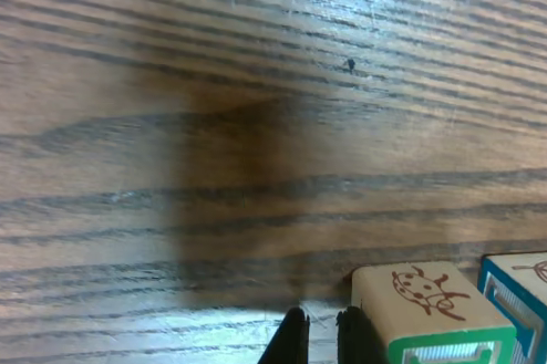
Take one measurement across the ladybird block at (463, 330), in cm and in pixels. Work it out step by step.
Real size ≈ 3.0 cm
Edges: (377, 330), (514, 330)
Size in the image = 514 - 377 = 137 px
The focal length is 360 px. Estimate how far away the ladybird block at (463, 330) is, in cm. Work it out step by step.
Depth = focal length · real size / size in the image = 360 · 3.0 / 137 = 7.9 cm
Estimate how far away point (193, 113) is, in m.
0.083
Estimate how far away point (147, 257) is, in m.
0.092
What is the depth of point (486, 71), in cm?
8.9
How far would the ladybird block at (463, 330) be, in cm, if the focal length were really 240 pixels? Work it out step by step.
Depth = focal length · real size / size in the image = 240 · 3.0 / 137 = 5.3 cm
